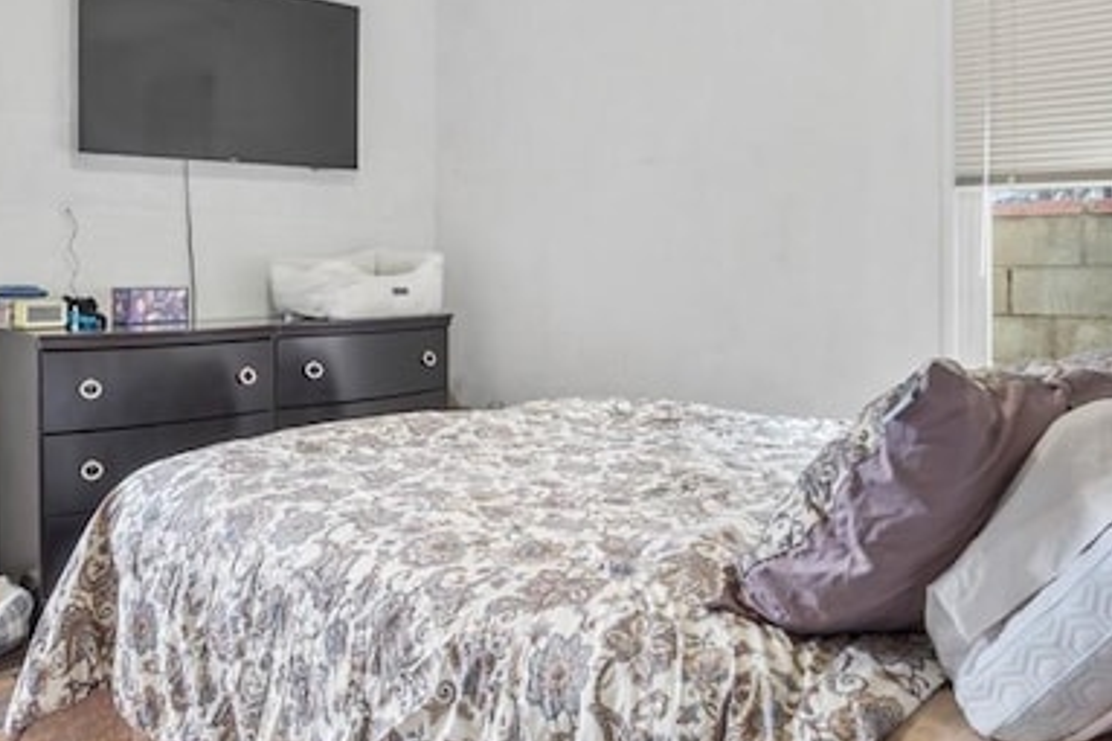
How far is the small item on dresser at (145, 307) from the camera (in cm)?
352.7
